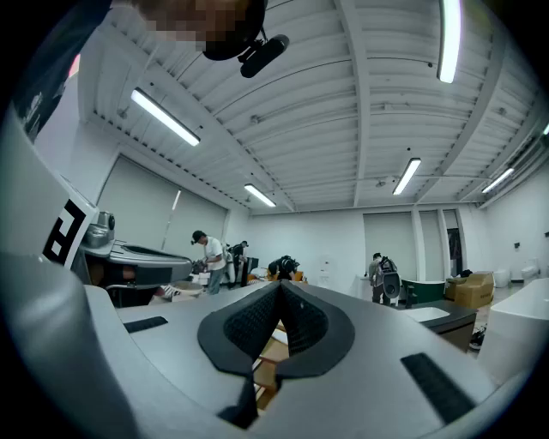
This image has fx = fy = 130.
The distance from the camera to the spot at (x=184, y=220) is 3.012 m.
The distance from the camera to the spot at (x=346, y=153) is 1.885 m.
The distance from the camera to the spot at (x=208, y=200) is 3.642 m.
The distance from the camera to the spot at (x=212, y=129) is 1.522 m.
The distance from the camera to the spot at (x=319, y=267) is 3.246 m.
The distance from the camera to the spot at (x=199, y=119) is 1.361 m.
